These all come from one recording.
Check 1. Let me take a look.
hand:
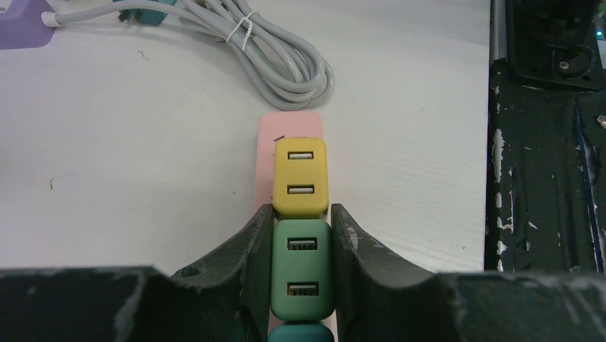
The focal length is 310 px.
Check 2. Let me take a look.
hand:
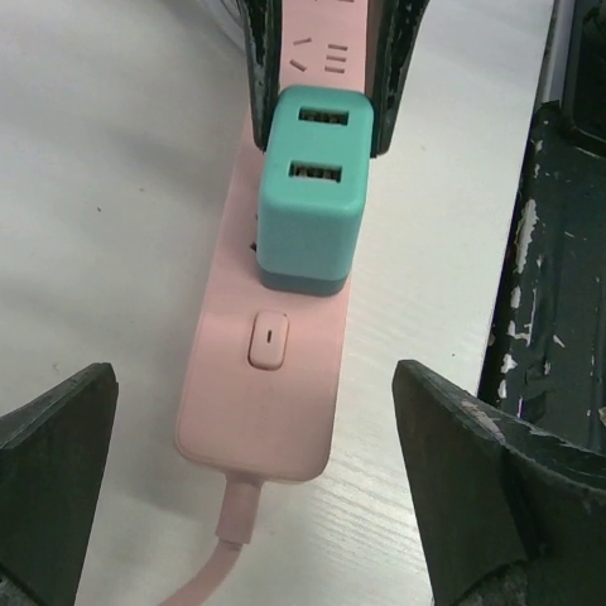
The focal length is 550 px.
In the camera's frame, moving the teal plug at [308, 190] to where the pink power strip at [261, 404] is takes 1 cm to the left, 5 cm down and 2 cm forward.
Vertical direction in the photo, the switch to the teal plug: up.
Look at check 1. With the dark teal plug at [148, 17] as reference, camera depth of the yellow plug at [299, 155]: closer.
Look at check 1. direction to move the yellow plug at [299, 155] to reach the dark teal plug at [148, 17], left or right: left
